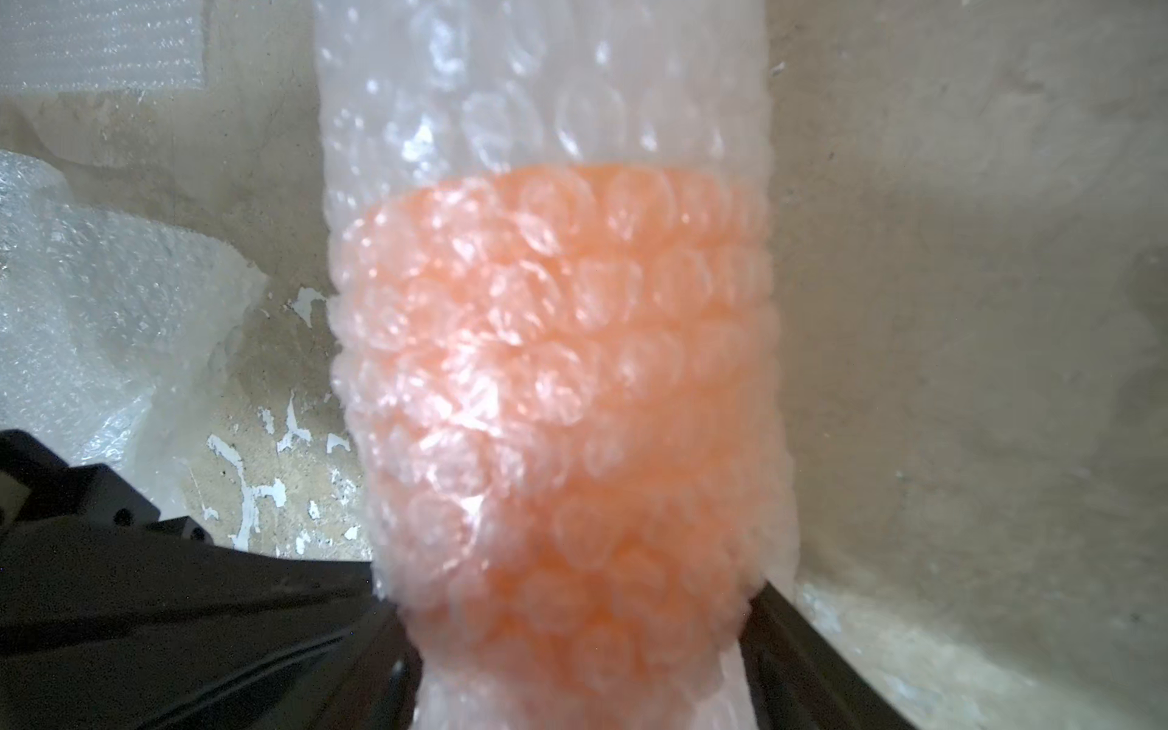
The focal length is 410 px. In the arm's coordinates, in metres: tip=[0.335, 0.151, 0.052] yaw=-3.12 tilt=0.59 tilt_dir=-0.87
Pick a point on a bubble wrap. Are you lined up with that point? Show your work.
Bubble wrap: pixel (123, 404)
Where the gripper would land: (633, 528)
Error right in the image ~ -0.343 m
Error up in the image ~ 0.021 m
Image right, in the arm's axes = (cos(yaw), sin(yaw)) = (cos(-3.12), sin(-3.12)) = (-1.000, -0.022)
Image up, in the arm's axes = (-sin(yaw), cos(yaw)) = (0.022, -1.000)
Move = error right * image right + error up * image up = -0.343 * (-1.000, -0.022) + 0.021 * (0.022, -1.000) = (0.343, -0.013) m
Goal = tip + move = (0.335, 0.151) + (0.343, -0.013) = (0.678, 0.138) m
Length of the move = sqrt(0.343**2 + (-0.013)**2) = 0.343 m
Lined up (within 0.02 m)? 0.343 >= 0.02, so no
